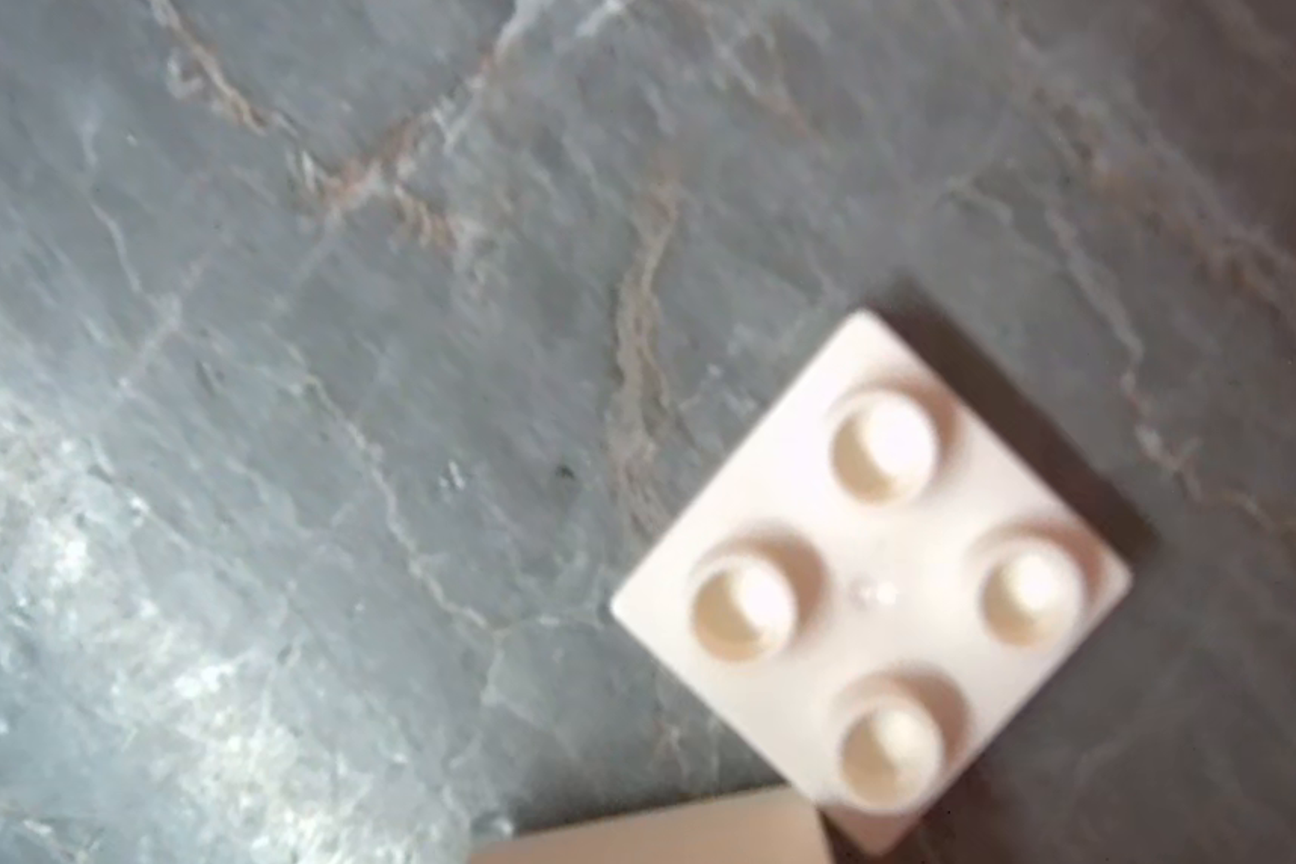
How far is the white square brick at 876,579 from me, looking through this camera?
8.6 cm
how wide would u say the white square brick at 876,579 is
3.2 cm
